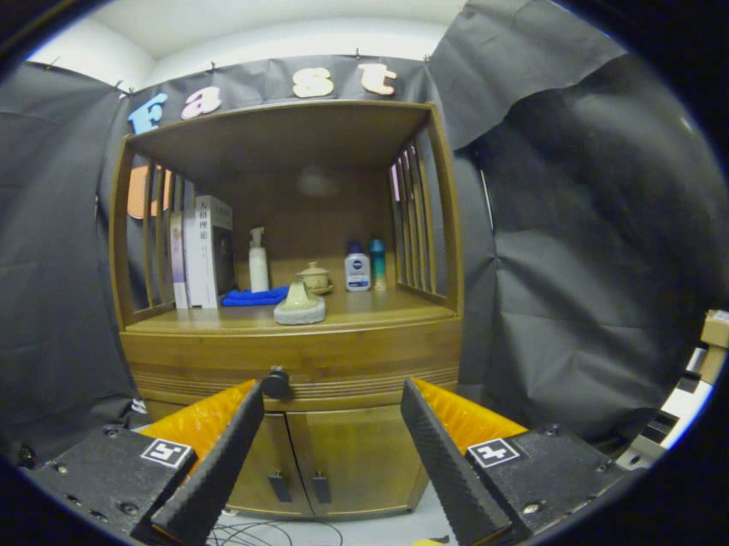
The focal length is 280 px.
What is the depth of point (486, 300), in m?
0.91
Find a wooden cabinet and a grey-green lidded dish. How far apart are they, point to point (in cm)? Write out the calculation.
Wooden cabinet: at (291, 366), depth ≈ 36.5 cm
Grey-green lidded dish: at (300, 307), depth ≈ 38.4 cm
Difference in the image plane ≈ 9.7 cm
Depth difference = 38.4 − 36.5 = 1.9 cm
Straight-line distance = √(difference in the image plane² + depth difference²) = √(9.7² + 1.9²) = 9.9 cm
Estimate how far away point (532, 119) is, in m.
0.56
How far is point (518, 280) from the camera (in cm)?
80.5
